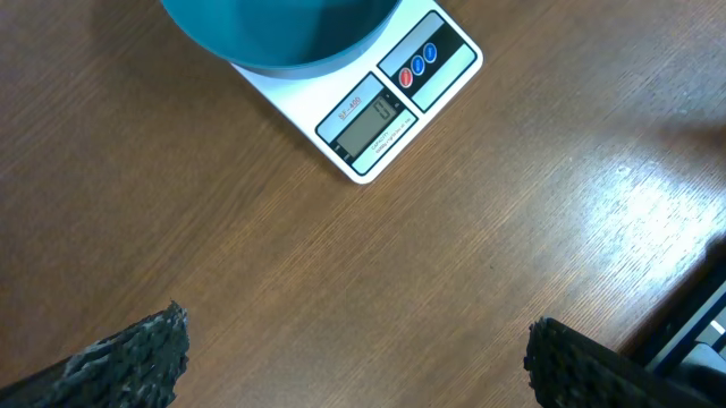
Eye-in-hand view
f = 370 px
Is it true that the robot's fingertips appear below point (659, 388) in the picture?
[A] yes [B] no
B
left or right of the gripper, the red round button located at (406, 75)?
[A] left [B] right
B
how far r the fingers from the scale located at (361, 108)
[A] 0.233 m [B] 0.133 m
A
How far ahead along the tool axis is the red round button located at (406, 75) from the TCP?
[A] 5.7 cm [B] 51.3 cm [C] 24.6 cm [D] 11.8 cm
C
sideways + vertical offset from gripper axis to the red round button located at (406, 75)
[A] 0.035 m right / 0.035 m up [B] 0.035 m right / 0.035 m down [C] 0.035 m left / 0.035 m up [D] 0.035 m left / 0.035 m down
A
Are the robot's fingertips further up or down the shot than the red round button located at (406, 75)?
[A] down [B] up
A
